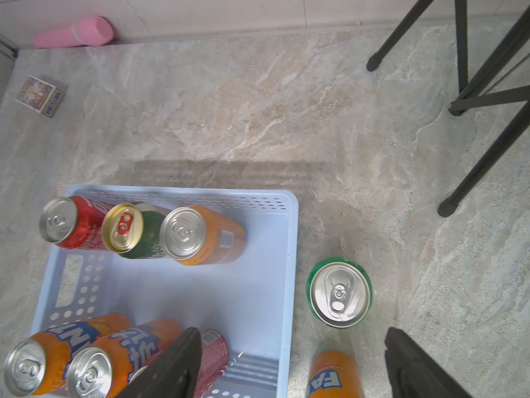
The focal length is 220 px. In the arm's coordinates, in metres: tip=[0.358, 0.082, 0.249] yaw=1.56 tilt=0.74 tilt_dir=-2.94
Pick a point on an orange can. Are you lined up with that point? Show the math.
Orange can: at (334, 377)
Where the gripper would land if lowered straight down: (317, 303)
Offset right in the image ≈ 0.013 m
Offset up in the image ≈ -0.074 m
Image right, in the arm's axes = (cos(yaw), sin(yaw)) = (cos(1.56), sin(1.56)) = (0.011, 1.000)
Image up, in the arm's axes = (-sin(yaw), cos(yaw)) = (-1.000, 0.011)
Move = offset right * image right + offset up * image up = 0.013 * (0.011, 1.000) + (-0.074) * (-1.000, 0.011) = (0.074, 0.012) m
Target = tip + move = (0.358, 0.082) + (0.074, 0.012) = (0.432, 0.094) m
Length of the move = sqrt(0.074^2 + 0.012^2) = 0.075 m
Lined up (within 0.02 m)? 0.075 >= 0.02, so no
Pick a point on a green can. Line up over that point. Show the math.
Green can: at (338, 282)
Where the gripper would land if lowered straight down: (317, 303)
Offset right in the image ≈ 0.021 m
Offset up in the image ≈ 0.017 m
Image right, in the arm's axes = (cos(yaw), sin(yaw)) = (cos(1.56), sin(1.56)) = (0.011, 1.000)
Image up, in the arm's axes = (-sin(yaw), cos(yaw)) = (-1.000, 0.011)
Move = offset right * image right + offset up * image up = 0.021 * (0.011, 1.000) + 0.017 * (-1.000, 0.011) = (-0.017, 0.021) m
Target = tip + move = (0.358, 0.082) + (-0.017, 0.021) = (0.341, 0.103) m
Length of the move = sqrt((-0.017)^2 + 0.021^2) = 0.027 m
Lined up before the move (within 0.02 m)? 0.027 >= 0.02, so no
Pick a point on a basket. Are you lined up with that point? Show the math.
Basket: at (237, 297)
Where the gripper would land if lowered straight down: (317, 303)
Offset right in the image ≈ -0.128 m
Offset up in the image ≈ -0.008 m, ignoring height (the point only appears above the landing spot because of the viewpoint)
Image right, in the arm's axes = (cos(yaw), sin(yaw)) = (cos(1.56), sin(1.56)) = (0.011, 1.000)
Image up, in the arm's axes = (-sin(yaw), cos(yaw)) = (-1.000, 0.011)
Move = offset right * image right + offset up * image up = -0.128 * (0.011, 1.000) + (-0.008) * (-1.000, 0.011) = (0.007, -0.128) m
Target = tip + move = (0.358, 0.082) + (0.007, -0.128) = (0.365, -0.046) m
Length of the move = sqrt(0.007^2 + (-0.128)^2) = 0.128 m
Lined up (within 0.02 m)? 0.128 >= 0.02, so no
